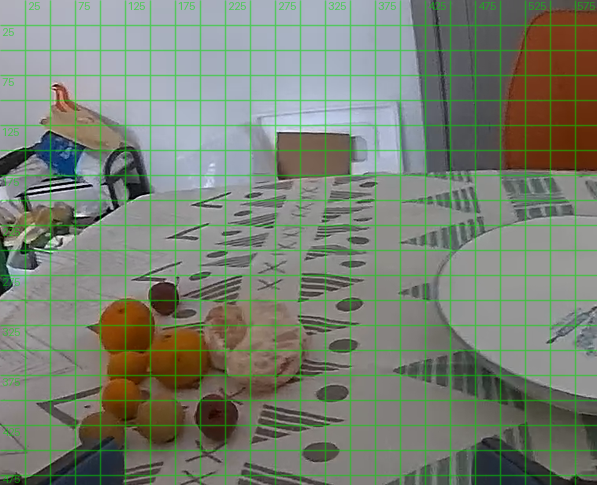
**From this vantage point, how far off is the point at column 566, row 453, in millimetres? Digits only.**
258

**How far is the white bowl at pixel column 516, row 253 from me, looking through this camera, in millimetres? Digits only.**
396

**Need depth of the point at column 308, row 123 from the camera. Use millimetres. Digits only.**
1875

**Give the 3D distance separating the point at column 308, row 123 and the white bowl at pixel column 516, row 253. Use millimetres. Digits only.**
1534

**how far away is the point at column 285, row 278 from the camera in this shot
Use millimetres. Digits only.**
455

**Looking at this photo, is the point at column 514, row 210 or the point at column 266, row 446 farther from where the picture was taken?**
point at column 514, row 210

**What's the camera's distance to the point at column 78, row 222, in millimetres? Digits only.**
1923

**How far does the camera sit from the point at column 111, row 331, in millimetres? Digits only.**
390

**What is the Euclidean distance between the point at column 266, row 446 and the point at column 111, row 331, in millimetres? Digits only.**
151

